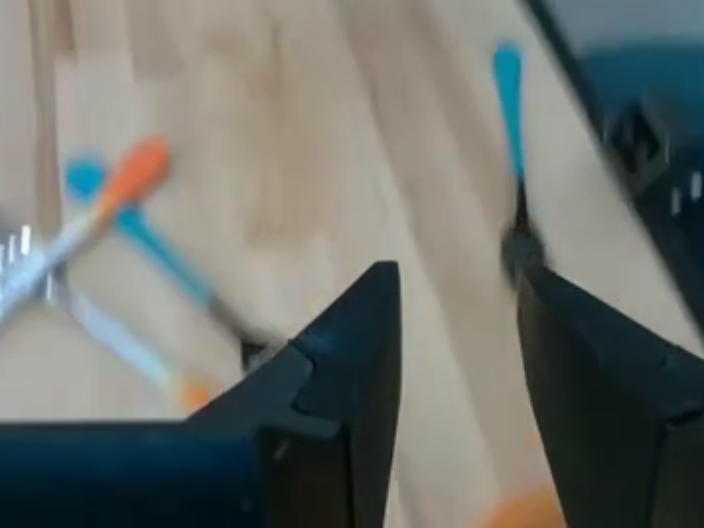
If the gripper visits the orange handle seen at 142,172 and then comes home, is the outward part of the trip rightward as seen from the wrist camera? no
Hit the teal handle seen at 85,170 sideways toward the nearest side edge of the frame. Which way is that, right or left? left
